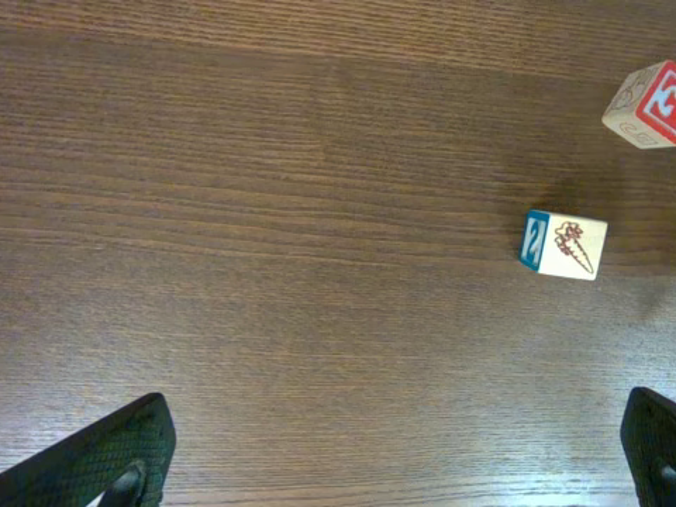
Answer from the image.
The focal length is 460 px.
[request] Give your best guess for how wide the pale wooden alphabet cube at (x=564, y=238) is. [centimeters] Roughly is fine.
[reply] 4
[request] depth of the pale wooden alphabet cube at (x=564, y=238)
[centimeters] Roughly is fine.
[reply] 22
